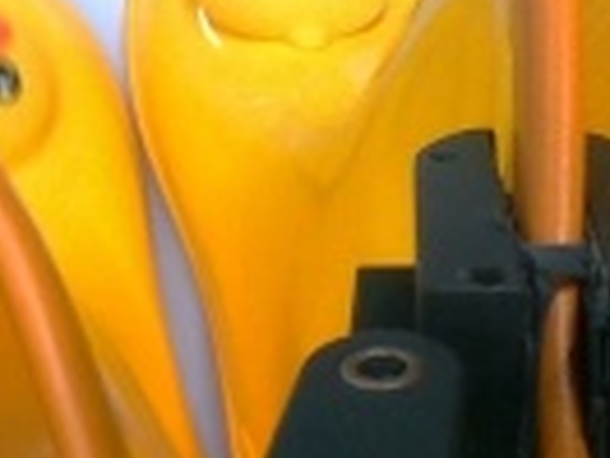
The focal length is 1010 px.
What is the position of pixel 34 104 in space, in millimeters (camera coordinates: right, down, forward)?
(-57, -27, 228)

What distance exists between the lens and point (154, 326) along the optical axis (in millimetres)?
251

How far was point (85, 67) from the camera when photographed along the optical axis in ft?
0.812

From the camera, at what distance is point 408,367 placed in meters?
0.078

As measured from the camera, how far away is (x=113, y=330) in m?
0.240

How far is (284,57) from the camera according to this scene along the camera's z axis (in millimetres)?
254

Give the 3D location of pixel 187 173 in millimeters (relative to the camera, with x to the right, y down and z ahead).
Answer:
(-27, -14, 252)

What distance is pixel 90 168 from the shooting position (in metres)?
0.238

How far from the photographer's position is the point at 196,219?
0.826ft

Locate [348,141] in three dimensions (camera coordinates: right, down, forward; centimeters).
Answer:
(1.1, -2.1, 24.2)

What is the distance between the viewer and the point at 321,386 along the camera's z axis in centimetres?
7.6

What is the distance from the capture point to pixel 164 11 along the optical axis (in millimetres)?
261
